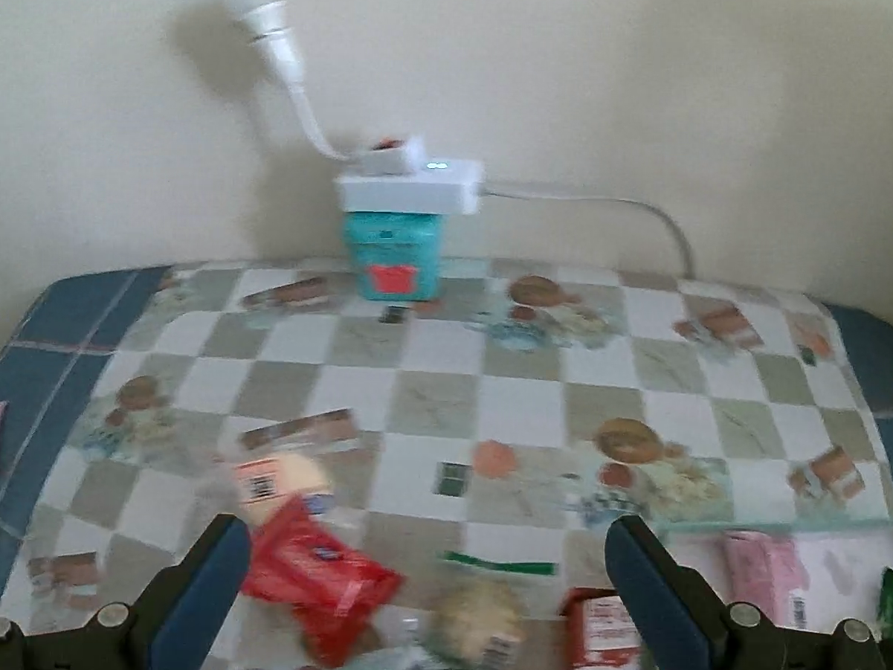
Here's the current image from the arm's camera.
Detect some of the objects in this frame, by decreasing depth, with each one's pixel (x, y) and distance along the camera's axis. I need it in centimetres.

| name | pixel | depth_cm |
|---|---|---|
| teal box | [395, 256] | 37.2 |
| white power strip | [442, 186] | 32.7 |
| white lamp socket | [279, 50] | 26.5 |
| red snack package | [296, 561] | 23.5 |
| pink snack package | [766, 571] | 20.7 |

